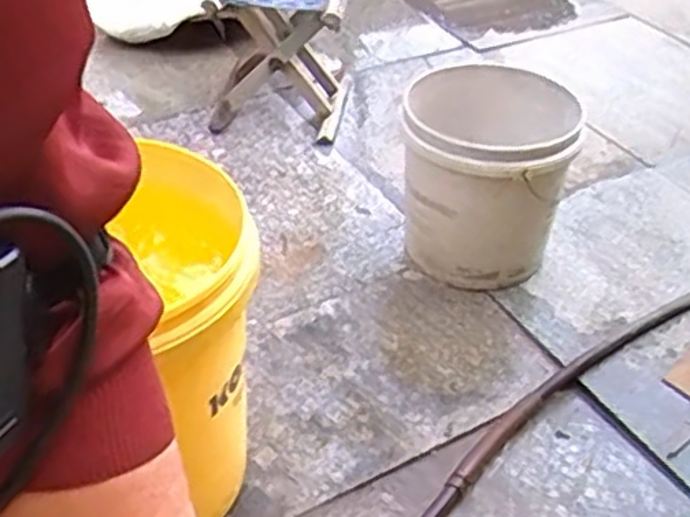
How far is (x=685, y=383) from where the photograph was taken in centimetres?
119.1

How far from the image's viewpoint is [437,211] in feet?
4.094

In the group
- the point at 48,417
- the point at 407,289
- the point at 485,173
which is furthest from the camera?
the point at 407,289

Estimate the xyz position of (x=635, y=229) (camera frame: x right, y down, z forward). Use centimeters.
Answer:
(48.9, -5.0, 143.2)

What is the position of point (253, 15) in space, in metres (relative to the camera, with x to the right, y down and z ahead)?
(-0.164, -0.440, 1.578)

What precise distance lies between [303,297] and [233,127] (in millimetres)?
465

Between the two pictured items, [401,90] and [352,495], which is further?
[401,90]

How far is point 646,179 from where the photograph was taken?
152.7 cm

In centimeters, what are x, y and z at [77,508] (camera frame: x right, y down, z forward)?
(-9.3, 8.7, 30.6)

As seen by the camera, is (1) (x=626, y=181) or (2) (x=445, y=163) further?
(1) (x=626, y=181)

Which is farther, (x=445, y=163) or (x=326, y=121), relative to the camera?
(x=326, y=121)

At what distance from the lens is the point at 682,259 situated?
1.390 meters

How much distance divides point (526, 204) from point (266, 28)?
0.665m

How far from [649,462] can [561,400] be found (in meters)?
0.137

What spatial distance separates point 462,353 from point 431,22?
0.999 m

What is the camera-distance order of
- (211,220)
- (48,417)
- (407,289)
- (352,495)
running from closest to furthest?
(48,417) → (211,220) → (352,495) → (407,289)

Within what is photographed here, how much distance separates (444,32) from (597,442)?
44.71 inches

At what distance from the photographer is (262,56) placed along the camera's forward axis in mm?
1600

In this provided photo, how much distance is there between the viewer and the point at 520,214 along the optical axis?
3.906 ft

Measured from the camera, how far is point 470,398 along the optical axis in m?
1.156

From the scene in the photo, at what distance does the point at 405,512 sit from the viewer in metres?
1.025

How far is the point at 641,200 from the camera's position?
1499mm

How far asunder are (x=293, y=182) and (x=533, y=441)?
63.2 centimetres
